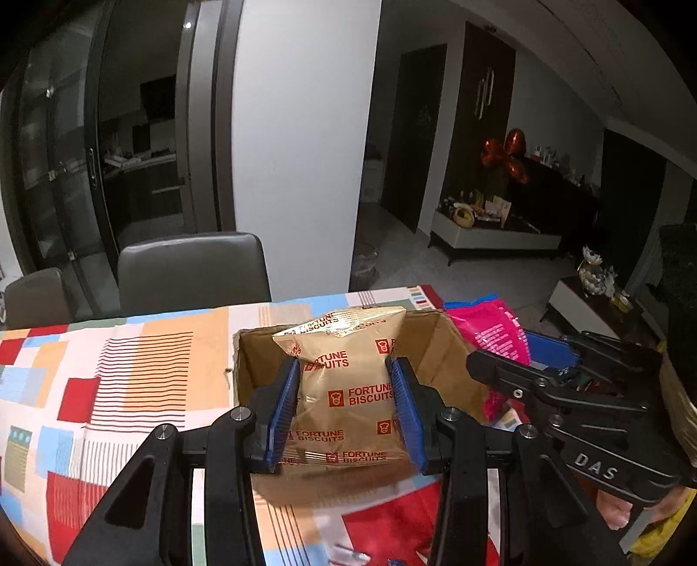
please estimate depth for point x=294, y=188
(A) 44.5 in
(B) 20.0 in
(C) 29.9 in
A
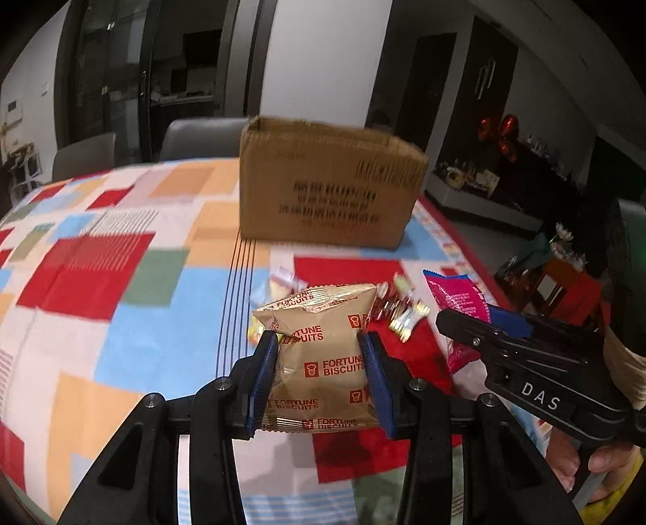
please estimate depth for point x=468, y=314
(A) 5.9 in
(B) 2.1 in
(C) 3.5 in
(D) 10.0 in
A
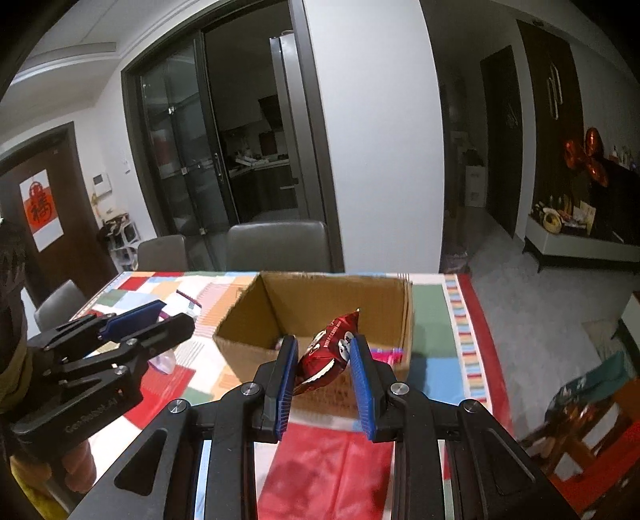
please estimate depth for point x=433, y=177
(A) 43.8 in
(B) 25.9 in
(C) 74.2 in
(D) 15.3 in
A
